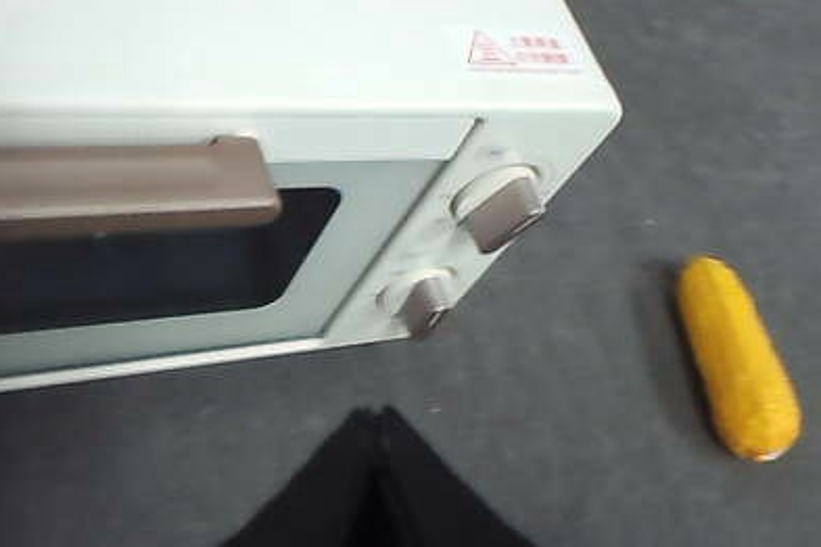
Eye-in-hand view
Estimate the straight-line distance from the gripper tips to the oven. Use cm. Format: JSON
Answer: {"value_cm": 18.9}
